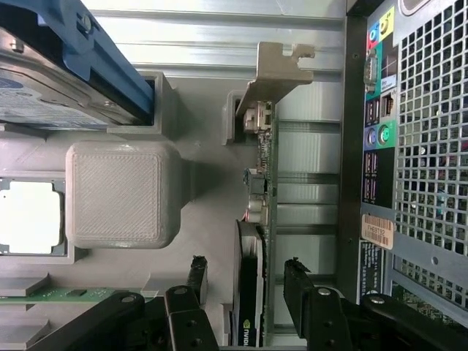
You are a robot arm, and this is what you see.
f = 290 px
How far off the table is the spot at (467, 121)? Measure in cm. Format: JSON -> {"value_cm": 10.5}
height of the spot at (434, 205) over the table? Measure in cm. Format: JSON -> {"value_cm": 8.8}
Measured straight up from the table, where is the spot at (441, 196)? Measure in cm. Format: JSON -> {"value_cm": 9.2}
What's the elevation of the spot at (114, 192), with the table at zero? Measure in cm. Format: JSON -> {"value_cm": 14.1}
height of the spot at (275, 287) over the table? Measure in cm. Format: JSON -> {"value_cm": 0.0}
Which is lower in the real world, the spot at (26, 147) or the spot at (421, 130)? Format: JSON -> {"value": "spot at (26, 147)"}
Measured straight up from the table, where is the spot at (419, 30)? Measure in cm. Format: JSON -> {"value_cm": 7.3}
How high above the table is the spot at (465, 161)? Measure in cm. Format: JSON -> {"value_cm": 10.5}
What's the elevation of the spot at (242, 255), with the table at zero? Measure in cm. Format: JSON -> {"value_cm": 7.6}
